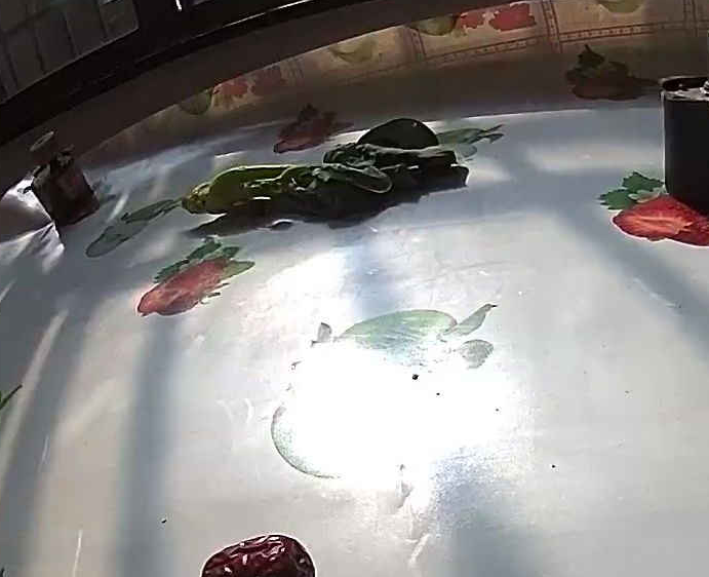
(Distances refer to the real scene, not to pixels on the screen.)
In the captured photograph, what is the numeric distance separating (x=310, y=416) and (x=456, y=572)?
0.090 meters

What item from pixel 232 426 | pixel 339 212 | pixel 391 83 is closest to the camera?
pixel 232 426

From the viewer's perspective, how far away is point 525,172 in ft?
1.210

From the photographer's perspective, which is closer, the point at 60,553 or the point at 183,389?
the point at 60,553

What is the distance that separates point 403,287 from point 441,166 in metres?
0.142

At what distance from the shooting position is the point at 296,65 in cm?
62.0

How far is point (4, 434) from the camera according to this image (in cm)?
29.6

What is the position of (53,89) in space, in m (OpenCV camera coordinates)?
(-0.815, -0.566, 1.494)

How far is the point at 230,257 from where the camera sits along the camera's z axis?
38.1 centimetres

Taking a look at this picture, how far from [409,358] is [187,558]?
0.354 ft

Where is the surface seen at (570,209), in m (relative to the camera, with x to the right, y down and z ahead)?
(0.109, -0.044, 0.312)

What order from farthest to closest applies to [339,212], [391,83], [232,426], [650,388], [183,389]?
[391,83] → [339,212] → [183,389] → [232,426] → [650,388]

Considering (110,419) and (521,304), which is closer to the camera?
(521,304)

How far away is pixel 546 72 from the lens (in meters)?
0.533

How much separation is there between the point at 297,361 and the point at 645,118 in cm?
32.6

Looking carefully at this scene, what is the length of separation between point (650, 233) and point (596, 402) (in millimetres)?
124

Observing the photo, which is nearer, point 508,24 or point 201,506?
point 201,506

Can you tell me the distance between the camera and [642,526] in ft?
0.464

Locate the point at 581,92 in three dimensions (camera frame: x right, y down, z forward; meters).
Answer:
(0.180, -0.176, 0.501)

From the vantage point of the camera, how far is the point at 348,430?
21.0 centimetres

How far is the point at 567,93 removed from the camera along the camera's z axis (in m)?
0.506

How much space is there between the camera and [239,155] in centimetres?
60.5

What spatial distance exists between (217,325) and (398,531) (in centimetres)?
16.8
